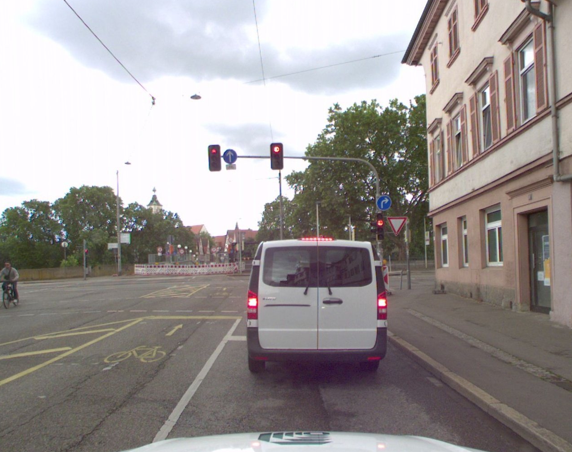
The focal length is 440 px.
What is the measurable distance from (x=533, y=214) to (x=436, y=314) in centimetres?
354

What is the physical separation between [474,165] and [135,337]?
11532 millimetres

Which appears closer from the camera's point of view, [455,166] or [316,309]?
[316,309]

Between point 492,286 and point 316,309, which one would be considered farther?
point 492,286

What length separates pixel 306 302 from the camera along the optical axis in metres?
5.49

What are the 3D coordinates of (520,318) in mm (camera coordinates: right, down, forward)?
(5585, 2181, 10229)

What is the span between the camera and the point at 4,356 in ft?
23.7

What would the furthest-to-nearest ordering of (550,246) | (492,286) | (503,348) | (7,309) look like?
1. (7,309)
2. (492,286)
3. (550,246)
4. (503,348)

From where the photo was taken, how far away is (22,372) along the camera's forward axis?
19.9 ft

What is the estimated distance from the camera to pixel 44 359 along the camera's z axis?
6976mm

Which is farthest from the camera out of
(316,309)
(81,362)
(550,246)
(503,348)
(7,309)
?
(7,309)

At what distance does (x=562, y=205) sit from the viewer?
929cm

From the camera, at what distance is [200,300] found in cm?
1599

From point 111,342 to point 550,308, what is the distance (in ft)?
31.9

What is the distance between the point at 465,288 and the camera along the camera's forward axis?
15208mm

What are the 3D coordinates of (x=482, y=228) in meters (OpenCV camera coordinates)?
(6.28, 0.11, 14.01)

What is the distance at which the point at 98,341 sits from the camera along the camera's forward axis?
28.0ft

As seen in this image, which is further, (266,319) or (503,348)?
(503,348)

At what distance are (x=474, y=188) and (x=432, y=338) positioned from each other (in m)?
7.87

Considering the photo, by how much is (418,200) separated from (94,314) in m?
39.5

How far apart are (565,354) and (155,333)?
25.4 ft

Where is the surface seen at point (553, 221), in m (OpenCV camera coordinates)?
(5.91, -0.07, 9.70)

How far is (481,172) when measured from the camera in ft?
45.4
